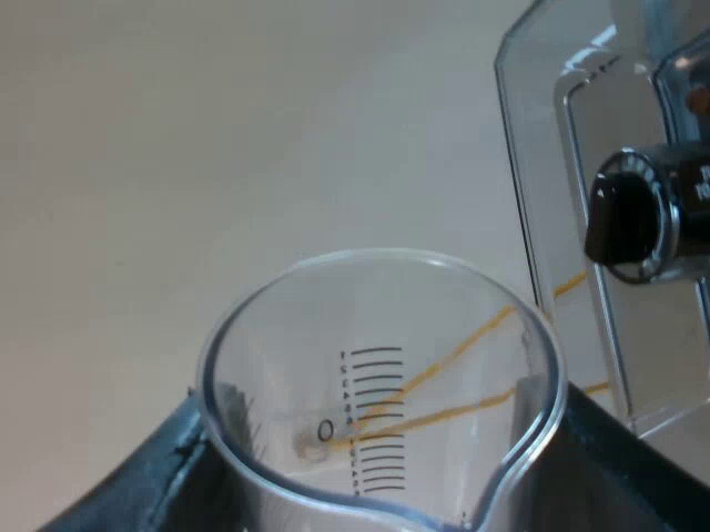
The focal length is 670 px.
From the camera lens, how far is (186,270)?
75.5cm

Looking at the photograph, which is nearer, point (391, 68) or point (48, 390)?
point (48, 390)

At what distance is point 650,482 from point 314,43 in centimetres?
77.2

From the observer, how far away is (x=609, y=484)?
8.1cm

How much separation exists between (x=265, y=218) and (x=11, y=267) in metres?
0.268

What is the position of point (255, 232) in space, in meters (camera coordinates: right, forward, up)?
(-0.126, 0.783, 0.059)

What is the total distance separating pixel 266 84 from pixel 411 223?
0.800 ft

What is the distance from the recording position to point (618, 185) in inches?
6.77

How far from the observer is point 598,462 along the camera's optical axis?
0.086 m

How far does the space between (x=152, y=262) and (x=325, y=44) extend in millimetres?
321

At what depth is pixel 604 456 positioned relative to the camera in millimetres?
87

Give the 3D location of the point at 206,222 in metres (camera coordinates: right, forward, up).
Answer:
(-0.177, 0.759, 0.068)

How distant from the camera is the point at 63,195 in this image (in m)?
0.702

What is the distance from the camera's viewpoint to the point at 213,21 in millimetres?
740

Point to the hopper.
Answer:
(555, 222)

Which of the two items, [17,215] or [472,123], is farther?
[472,123]

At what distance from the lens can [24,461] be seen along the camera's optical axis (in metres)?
0.699

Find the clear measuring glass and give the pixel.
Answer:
[377, 365]

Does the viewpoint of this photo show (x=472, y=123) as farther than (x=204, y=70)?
Yes
